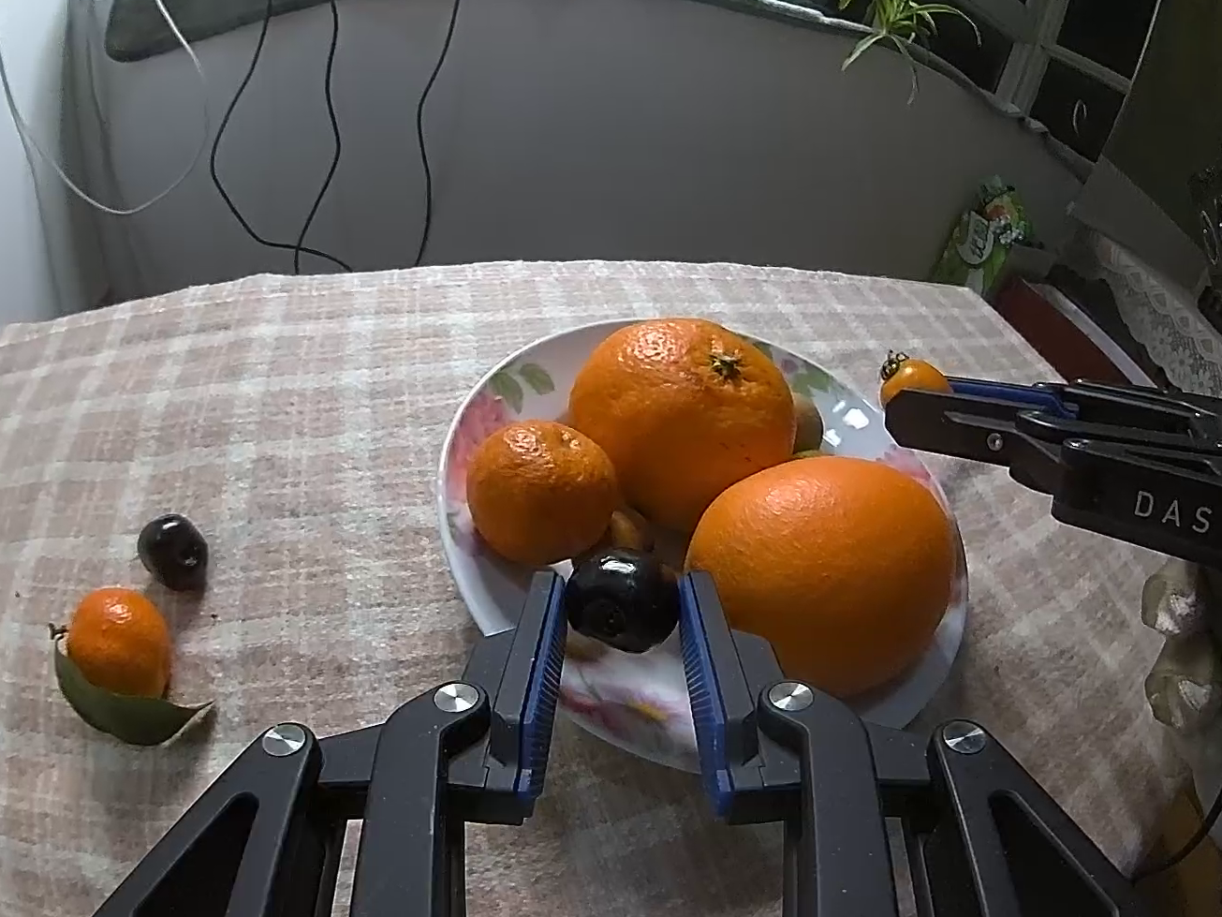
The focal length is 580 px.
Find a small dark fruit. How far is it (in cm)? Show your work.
Position in the image: (621, 593)
Opposite edges: (605, 642), (644, 553)
Apparent size = sqrt((644 - 605)^2 + (642 - 553)^2) = 97 px
True size: about 2.1 cm
Depth = focal length * true size / apparent size = 580 * 2.1 / 97 = 12.6 cm
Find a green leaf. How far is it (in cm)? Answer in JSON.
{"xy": [501, 381], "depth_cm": 19.4}
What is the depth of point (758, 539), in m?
0.127
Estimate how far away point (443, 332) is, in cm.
25.9
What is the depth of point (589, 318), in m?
0.289
